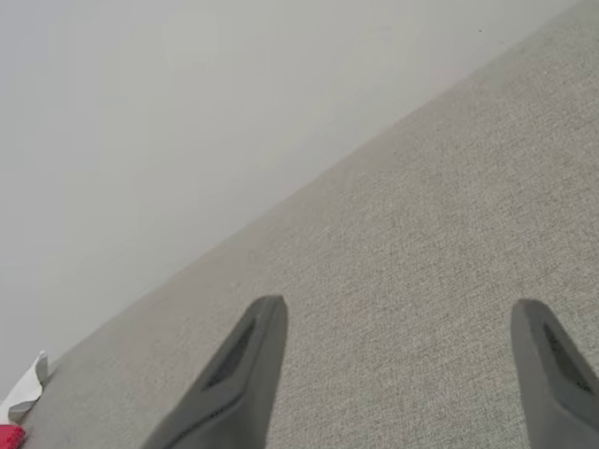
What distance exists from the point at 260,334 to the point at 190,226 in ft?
2.239

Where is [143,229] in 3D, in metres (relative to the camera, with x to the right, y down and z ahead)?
(-0.197, 0.005, 0.773)

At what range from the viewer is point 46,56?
64.4cm

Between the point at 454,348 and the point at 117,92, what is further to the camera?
the point at 117,92

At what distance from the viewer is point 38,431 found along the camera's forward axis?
1.703 feet

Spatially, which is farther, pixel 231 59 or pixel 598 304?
pixel 231 59

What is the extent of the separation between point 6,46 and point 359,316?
54.3 cm

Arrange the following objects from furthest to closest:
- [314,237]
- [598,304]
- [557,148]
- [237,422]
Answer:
[314,237] > [557,148] > [598,304] > [237,422]

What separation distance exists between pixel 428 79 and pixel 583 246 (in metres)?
0.449

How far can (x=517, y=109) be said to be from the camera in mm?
302

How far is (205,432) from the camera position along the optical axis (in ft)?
0.263

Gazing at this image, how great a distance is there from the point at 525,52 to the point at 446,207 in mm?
144

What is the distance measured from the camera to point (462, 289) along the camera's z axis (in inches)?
9.36

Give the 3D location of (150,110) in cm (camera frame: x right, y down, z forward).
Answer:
(-16.5, -12.8, 67.2)

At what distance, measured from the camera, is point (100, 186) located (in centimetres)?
73.6

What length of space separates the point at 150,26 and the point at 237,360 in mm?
586

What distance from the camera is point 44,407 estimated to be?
0.552 metres

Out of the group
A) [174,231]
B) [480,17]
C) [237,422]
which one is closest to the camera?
[237,422]

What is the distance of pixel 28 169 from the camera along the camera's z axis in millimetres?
729

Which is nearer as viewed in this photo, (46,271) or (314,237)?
(314,237)

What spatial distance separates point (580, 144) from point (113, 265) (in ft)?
2.253

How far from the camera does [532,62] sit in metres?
0.333

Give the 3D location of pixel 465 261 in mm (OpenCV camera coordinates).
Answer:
(74, 17, 248)
